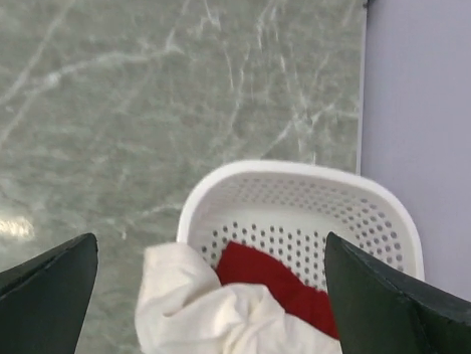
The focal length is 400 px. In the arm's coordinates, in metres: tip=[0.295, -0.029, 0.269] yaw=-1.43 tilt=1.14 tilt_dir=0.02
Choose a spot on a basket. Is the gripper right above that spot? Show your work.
Basket: pixel (276, 206)
Spot straight below the gripper: (166, 269)
Error right in the image ≈ 0.126 m
Error up in the image ≈ 0.075 m
Image right, in the arm's axes = (cos(yaw), sin(yaw)) = (cos(-1.43), sin(-1.43)) = (0.140, -0.990)
Image up, in the arm's axes = (-sin(yaw), cos(yaw)) = (0.990, 0.140)
Move = error right · image right + error up · image up = 0.126 · (0.140, -0.990) + 0.075 · (0.990, 0.140) = (0.092, -0.114) m
New position = tip + move = (0.295, -0.029) + (0.092, -0.114) = (0.387, -0.143) m
Distance to move = √(0.092² + (-0.114)²) = 0.146 m
Lined up (within 0.02 m)? 0.146 ≥ 0.02, so no
